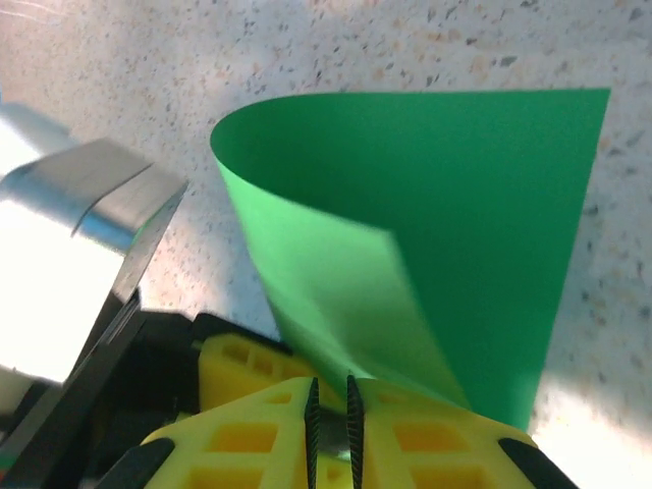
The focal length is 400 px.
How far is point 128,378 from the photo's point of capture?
0.120 meters

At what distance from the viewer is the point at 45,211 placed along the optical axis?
0.219 ft

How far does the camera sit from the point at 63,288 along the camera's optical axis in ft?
0.235

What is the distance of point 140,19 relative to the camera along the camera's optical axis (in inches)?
8.90

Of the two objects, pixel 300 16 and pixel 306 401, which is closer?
pixel 306 401

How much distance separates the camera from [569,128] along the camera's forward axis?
3.54 inches

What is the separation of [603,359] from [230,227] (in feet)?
0.489

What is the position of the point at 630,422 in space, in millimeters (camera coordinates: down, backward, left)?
(39, -89, -68)

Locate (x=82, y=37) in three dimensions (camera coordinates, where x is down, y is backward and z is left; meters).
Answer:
(-0.156, -0.291, 0.181)

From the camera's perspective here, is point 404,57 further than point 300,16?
No

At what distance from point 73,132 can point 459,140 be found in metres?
0.336

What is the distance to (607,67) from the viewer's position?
8.4cm

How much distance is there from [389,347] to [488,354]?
33 mm

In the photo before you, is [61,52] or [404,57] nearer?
[404,57]

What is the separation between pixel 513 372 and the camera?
0.105 m

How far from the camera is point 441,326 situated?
0.120 meters

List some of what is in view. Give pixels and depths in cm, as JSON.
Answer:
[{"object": "paper", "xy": [489, 204], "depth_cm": 10.5}]

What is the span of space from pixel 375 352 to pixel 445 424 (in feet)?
0.220
